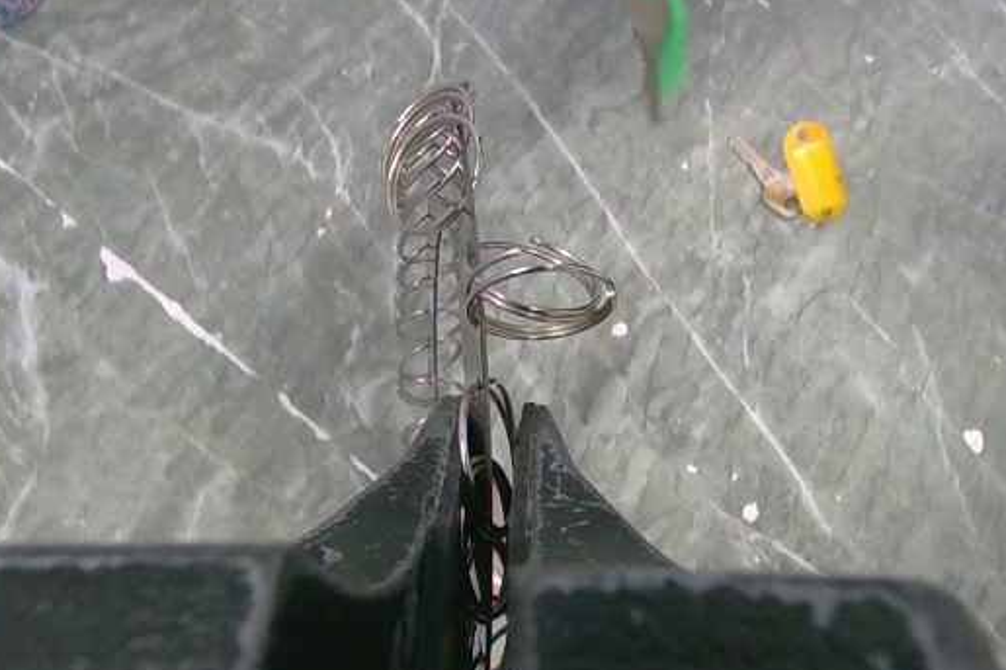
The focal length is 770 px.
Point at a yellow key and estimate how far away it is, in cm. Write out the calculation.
Pixel: (807, 147)
Edge pixels: (800, 124), (829, 219)
Apparent size = √((829 - 800)² + (219 - 124)²) = 99 px
Real size ≈ 4.7 cm
Depth = focal length · real size / apparent size = 770 · 4.7 / 99 = 36.6 cm
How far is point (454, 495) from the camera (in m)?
0.10
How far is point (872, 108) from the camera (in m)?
0.40
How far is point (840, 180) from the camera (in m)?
0.36
